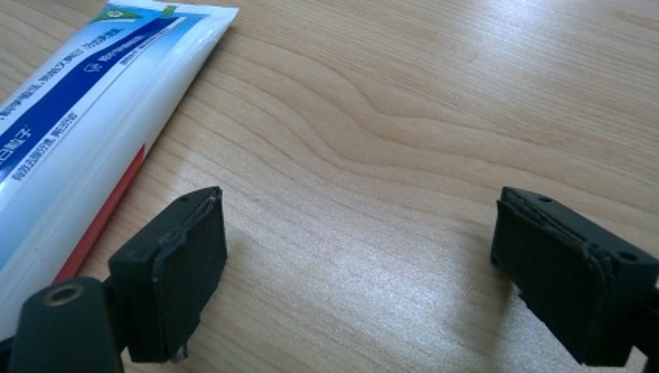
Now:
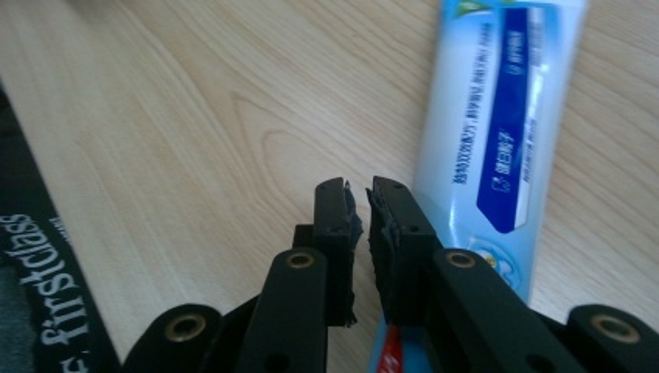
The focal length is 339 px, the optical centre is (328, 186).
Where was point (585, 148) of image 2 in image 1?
[214, 136]
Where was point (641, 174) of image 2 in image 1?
[261, 149]
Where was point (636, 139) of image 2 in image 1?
[258, 118]
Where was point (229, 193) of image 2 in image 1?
out of view
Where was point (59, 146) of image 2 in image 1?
out of view
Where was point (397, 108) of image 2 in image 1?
hidden
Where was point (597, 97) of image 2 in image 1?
[227, 87]
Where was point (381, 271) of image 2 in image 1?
on the gripper
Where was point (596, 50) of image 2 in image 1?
[228, 48]
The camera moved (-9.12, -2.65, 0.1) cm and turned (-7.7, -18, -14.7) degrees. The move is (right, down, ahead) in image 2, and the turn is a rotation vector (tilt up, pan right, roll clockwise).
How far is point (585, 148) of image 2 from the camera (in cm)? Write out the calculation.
Match in image 1: (214, 136)
Lens distortion: small
Corrected for the turn = (214, 136) rotated by (7.7, 18, 14.7) degrees = (343, 78)
Shift in x = 343 - 585 = -242 px
Pixels from centre = 343 - 328 = 15 px
Depth = (focal length * move right - pixels from centre * move ahead) / shift = (339 * (-9.12) - 15 * 0.1) / (-242) = (-3091.68 - 1.5) / (-242) = -3093.18 / (-242) = 12.8 cm
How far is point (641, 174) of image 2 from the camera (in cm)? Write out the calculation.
Match in image 1: (261, 149)
Lens distortion: small
Corrected for the turn = (261, 149) rotated by (7.7, 18, 14.7) degrees = (385, 100)
Shift in x = 385 - 641 = -256 px
Pixels from centre = 385 - 328 = 57 px
Depth = (focal length * move right - pixels from centre * move ahead) / shift = (339 * (-9.12) - 57 * 0.1) / (-256) = (-3091.68 - 5.7) / (-256) = -3097.38 / (-256) = 12.1 cm
